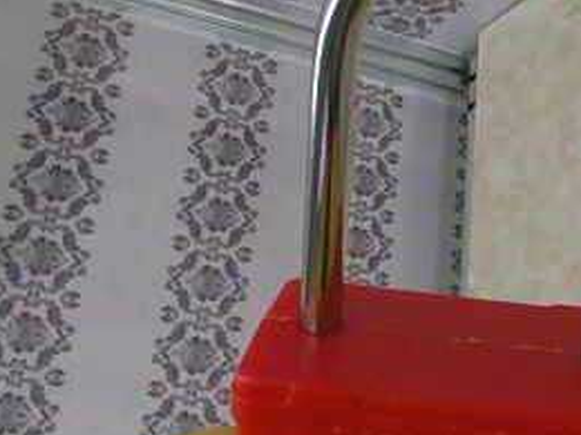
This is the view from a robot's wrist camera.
Operator: How far does the camera sit from the surface at [258, 148], in meters? Leave out the unit.
Robot: 0.798
Operator: Kindly provide the distance between the surface at [222, 416] and the surface at [258, 148]. (Unit: meters) Leave out the unit.
Robot: 0.233
Operator: Which is the closer of the two, the surface at [562, 242] or the surface at [327, 262]?
Robot: surface at [327, 262]
Operator: So how far away from us is the surface at [231, 59] in this picture, in meters? Leave out the unit.
Robot: 0.806
Operator: Camera distance of the surface at [199, 143], in meters? Leave out the unit.
Robot: 0.781
Operator: how far away is the surface at [231, 59] from the surface at [199, 143]
(Unit: meters) Leave out the unit.
Robot: 0.088
Operator: What's the length of the vector from the surface at [177, 302] to the surface at [327, 262], in meters? Leave out the unit.
Robot: 0.674
Operator: Camera-to-surface at [177, 302] range, in meters? Leave out the unit.
Robot: 0.747
